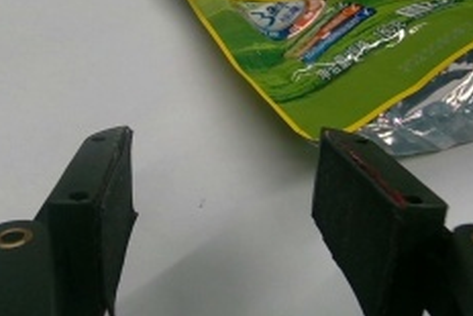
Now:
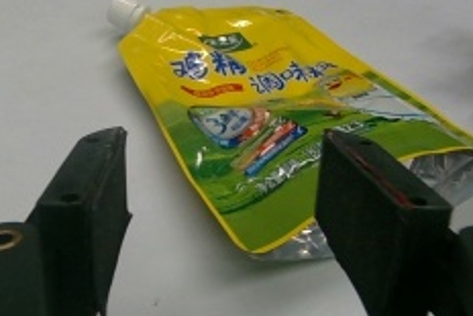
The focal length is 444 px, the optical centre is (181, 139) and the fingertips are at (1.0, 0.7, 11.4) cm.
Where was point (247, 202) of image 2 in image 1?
[307, 90]
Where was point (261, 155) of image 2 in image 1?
[322, 40]
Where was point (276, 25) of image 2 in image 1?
out of view
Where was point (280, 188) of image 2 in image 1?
[346, 73]
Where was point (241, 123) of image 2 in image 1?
[292, 13]
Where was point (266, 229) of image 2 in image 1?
[332, 116]
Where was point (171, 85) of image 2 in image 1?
out of view
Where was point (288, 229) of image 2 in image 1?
[361, 115]
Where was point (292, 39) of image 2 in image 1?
out of view
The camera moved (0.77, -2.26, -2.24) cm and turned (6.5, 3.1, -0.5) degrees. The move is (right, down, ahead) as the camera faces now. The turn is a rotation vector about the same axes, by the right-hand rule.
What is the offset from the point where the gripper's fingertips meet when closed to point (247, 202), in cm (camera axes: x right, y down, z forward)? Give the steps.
Match in image 1: (307, 90)
Lens distortion: small
With the camera's turn undone = (307, 90) rotated by (-6.5, -3.1, 0.5) degrees = (281, 142)
Disparity in y = 142 − 202 = -60 px
Pixels from centre = 142 − 139 = 3 px
Depth = (focal length × move down − pixels from centre × move ahead) / disparity = (444 × (-2.26) − 3 × (-2.24)) / (-60) = (-1003.44 − (-6.72)) / (-60) = -996.72 / (-60) = 16.6 cm
Right of the camera = (x − centre x) × depth / focal length = (247 − 181) × 16.6 / 444 = 2.5 cm
Down from the camera = (y − centre y) × depth / focal length = (202 − 139) × 16.6 / 444 = 2.4 cm
Offset = (right, down, depth) − fingertips = (2.5, 2.4, 16.6) − (1.0, 0.7, 11.4) = (1.5, 1.7, 5.2) cm
Between the fingers? no
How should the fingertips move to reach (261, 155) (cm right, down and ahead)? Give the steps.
Match in image 1: (322, 40)
Lens distortion: small
With the camera's turn undone = (322, 40) rotated by (-6.5, -3.1, 0.5) degrees = (294, 94)
Disparity in y = 94 − 155 = -61 px
Pixels from centre = 94 − 139 = -45 px
Depth = (focal length × move down − pixels from centre × move ahead) / disparity = (444 × (-2.26) − (-45) × (-2.24)) / (-61) = (-1003.44 − 100.8) / (-61) = -1104.24 / (-61) = 18.1 cm
Right of the camera = (x − centre x) × depth / focal length = (261 − 181) × 18.1 / 444 = 3.3 cm
Down from the camera = (y − centre y) × depth / focal length = (155 − 139) × 18.1 / 444 = 0.7 cm
Offset = (right, down, depth) − fingertips = (3.3, 0.7, 18.1) − (1.0, 0.7, 11.4) = (2.3, 0.0, 6.7) cm
Between the fingers? no
